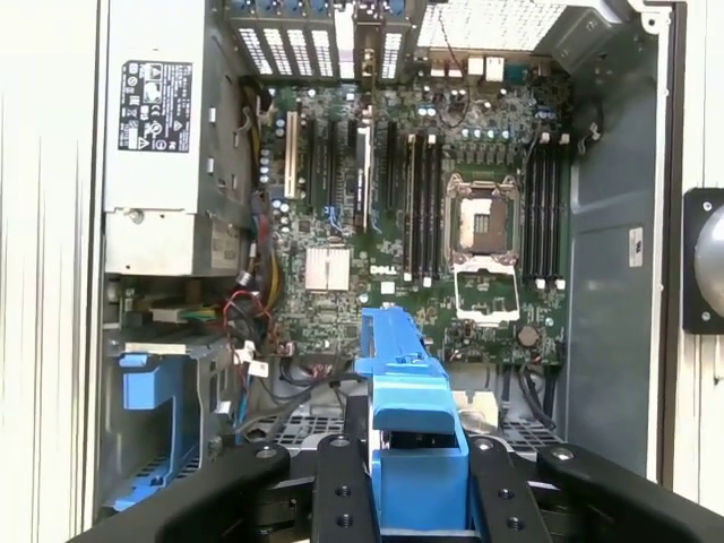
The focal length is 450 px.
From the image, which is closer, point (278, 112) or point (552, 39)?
point (552, 39)

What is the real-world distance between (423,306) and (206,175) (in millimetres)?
247

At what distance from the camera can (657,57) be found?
32.4 cm

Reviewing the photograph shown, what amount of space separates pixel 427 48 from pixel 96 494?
470 millimetres

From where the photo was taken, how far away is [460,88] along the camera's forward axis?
462 mm

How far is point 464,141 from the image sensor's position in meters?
0.465

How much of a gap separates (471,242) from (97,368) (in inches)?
13.82

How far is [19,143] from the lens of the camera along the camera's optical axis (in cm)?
49.0

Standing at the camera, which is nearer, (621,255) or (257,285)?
(621,255)

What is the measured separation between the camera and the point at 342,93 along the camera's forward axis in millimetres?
468

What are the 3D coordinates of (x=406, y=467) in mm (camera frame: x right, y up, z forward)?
(10, -43, 102)

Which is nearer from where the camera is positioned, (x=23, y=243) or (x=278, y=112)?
(x=278, y=112)

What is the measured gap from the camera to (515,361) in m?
0.473

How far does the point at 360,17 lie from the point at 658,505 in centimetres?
37.1

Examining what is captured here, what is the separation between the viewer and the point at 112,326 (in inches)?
13.09

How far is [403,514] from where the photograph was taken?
0.102m

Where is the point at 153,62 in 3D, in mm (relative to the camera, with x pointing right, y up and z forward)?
(-148, 153, 316)

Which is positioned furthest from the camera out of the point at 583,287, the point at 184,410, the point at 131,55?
the point at 583,287

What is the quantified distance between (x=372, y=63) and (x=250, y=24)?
0.372ft

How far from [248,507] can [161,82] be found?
1.020ft

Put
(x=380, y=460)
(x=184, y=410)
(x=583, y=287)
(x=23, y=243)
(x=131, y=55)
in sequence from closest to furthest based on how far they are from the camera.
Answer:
(x=380, y=460), (x=131, y=55), (x=184, y=410), (x=583, y=287), (x=23, y=243)

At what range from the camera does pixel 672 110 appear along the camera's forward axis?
0.324 m

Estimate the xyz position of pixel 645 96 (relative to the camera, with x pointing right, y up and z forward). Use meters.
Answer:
(0.220, 0.140, 0.343)
